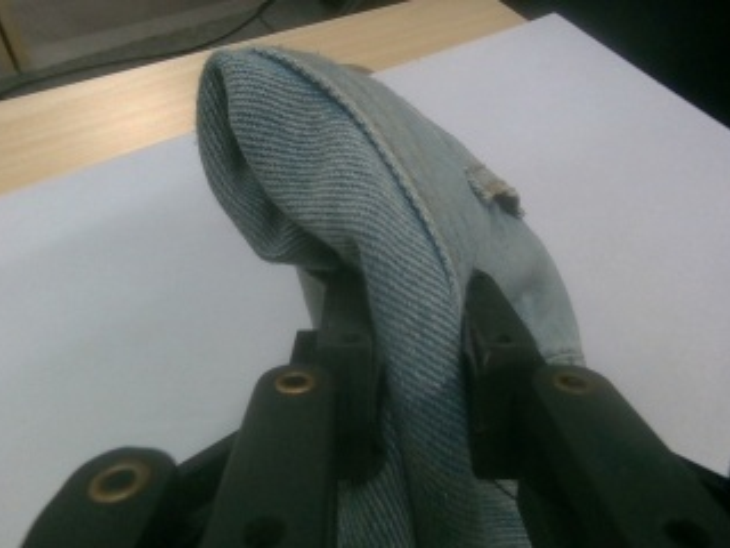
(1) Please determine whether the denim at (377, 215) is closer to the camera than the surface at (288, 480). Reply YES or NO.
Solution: NO
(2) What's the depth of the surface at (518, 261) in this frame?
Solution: 14.9 centimeters
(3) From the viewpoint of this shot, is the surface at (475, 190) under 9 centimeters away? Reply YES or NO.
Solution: NO
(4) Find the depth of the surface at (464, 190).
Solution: 13.7 centimeters
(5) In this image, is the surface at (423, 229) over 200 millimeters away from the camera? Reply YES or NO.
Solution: NO
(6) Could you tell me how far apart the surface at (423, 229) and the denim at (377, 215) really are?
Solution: 0.9 centimeters
